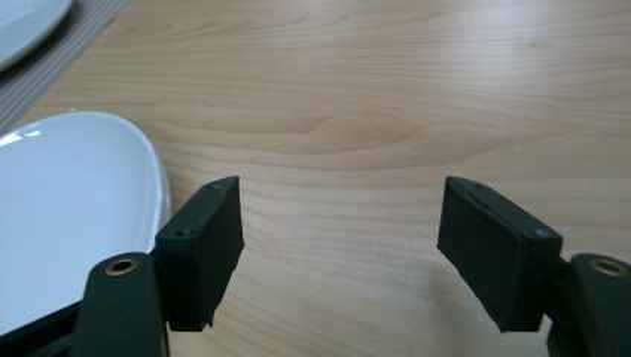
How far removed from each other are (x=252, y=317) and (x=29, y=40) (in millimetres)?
404

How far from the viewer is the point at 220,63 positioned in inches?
9.48

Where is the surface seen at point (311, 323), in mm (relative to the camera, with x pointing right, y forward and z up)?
(-1, 128, -58)

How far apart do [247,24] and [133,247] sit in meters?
0.19

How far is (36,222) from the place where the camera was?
0.611ft

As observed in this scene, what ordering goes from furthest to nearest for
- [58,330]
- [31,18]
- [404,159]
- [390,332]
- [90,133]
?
[31,18] → [90,133] → [404,159] → [390,332] → [58,330]

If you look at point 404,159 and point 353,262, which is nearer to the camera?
point 353,262

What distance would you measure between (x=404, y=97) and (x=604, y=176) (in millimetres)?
95

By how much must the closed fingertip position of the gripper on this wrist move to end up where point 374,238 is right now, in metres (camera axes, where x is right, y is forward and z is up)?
(0.017, 0.028, -0.020)

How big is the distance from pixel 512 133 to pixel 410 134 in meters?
0.05

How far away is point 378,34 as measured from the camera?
213 millimetres

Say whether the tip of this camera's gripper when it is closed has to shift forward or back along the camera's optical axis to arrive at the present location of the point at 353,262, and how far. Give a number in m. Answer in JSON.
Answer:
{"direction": "forward", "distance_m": 0.025}

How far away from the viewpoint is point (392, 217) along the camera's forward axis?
14.3 cm

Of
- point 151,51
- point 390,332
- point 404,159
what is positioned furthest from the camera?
point 151,51

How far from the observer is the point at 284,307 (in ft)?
0.44

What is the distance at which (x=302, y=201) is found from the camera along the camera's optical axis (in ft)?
0.52

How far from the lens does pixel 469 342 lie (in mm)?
112

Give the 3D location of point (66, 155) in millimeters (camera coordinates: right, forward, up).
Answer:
(-160, 206, 15)

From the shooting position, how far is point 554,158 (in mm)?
139

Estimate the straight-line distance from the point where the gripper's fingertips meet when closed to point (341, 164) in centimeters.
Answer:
5.5

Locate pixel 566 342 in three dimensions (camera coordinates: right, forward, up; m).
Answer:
(0.048, 0.061, -0.031)

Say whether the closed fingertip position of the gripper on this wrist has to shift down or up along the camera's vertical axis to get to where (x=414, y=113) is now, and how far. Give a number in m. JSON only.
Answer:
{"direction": "up", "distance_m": 0.041}

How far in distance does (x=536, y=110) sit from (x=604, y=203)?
5.1 cm

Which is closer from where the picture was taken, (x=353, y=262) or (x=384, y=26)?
(x=353, y=262)

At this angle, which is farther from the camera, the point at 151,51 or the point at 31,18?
the point at 31,18

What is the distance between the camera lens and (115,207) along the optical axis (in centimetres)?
17.7

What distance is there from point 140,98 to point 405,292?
228 mm
